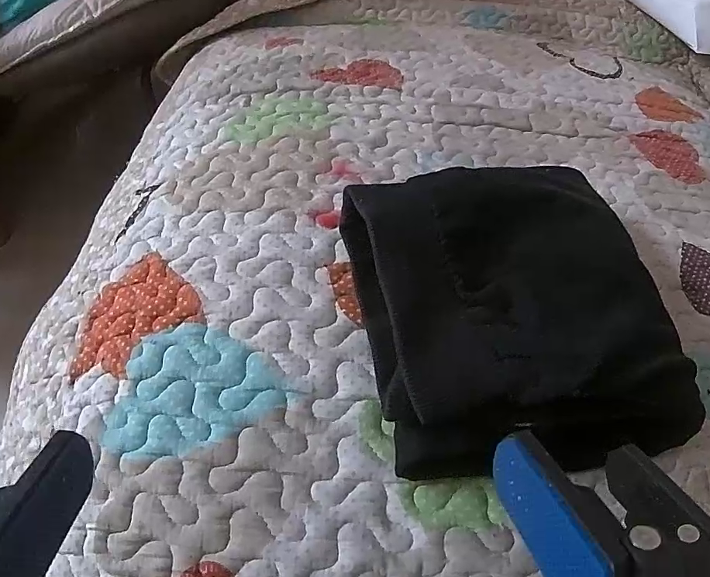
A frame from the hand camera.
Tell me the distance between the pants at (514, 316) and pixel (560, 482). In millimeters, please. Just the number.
118

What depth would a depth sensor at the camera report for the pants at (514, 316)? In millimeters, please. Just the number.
200

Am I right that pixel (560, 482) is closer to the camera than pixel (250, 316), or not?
yes

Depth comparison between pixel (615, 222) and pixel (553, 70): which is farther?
pixel (553, 70)

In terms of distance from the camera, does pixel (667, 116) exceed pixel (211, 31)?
no

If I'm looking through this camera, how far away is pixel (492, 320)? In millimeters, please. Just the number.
195

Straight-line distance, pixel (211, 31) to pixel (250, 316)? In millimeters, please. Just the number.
458

